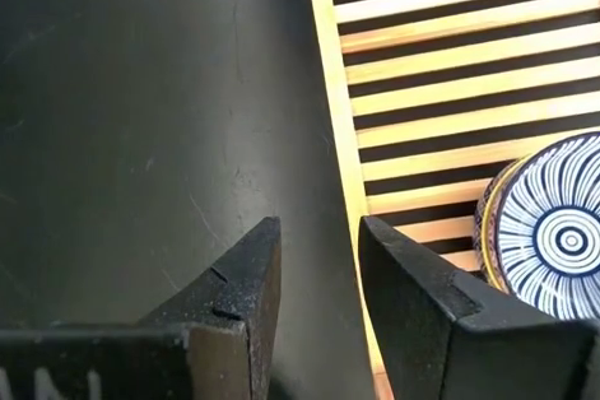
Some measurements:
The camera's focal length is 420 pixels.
[INFO] the light blue bowl near column 595, row 235 L/R of the fingertips: Right
[INFO] end effector approach offset of the light blue bowl near column 595, row 235: 10.1 cm
